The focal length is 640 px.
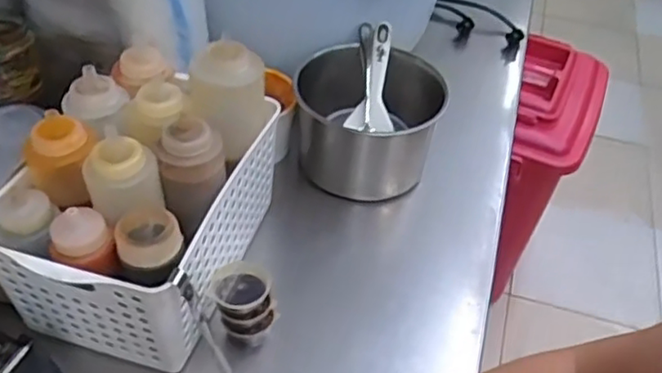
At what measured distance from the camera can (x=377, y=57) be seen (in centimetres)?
78.1

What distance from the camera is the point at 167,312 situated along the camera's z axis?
1.656ft

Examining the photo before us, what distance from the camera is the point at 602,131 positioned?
230.4 cm

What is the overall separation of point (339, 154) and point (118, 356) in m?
0.303

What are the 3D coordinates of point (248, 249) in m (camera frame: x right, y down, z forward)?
(-0.086, 0.065, 0.663)

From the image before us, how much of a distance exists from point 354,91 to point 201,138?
0.340 metres

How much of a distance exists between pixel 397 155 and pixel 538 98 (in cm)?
77.9

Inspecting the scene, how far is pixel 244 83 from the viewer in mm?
583

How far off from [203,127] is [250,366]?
22.3cm

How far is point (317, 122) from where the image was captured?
26.84 inches

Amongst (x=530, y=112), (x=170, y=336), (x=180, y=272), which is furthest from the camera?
(x=530, y=112)

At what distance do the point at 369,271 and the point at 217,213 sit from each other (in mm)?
207

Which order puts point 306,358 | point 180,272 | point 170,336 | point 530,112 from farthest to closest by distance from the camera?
point 530,112 → point 306,358 → point 170,336 → point 180,272

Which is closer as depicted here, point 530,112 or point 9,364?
point 9,364

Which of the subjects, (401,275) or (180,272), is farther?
(401,275)

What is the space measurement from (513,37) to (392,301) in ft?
1.908

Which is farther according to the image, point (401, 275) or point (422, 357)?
point (401, 275)

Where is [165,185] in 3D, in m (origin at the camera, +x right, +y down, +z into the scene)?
(-0.137, -0.001, 0.534)

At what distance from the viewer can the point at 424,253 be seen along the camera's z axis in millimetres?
723

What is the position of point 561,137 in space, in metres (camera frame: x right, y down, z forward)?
(0.495, -0.104, 1.365)

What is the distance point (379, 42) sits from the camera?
0.783m

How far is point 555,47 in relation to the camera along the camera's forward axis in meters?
1.551

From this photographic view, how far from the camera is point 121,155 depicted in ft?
1.652
